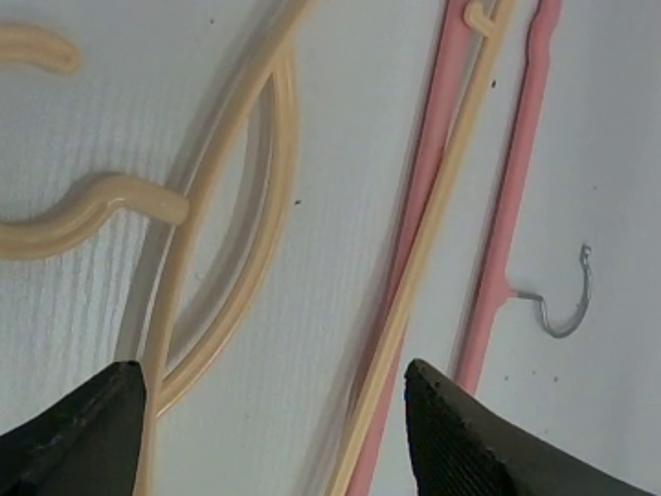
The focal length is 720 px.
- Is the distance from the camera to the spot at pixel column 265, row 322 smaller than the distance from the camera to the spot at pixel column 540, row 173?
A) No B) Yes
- B
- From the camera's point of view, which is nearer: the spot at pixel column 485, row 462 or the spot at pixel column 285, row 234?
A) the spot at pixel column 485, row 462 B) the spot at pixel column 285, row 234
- A
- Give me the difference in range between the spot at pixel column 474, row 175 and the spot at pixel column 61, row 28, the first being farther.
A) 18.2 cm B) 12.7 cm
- B
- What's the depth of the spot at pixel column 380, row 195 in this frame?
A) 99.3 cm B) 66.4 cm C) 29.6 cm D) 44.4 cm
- C
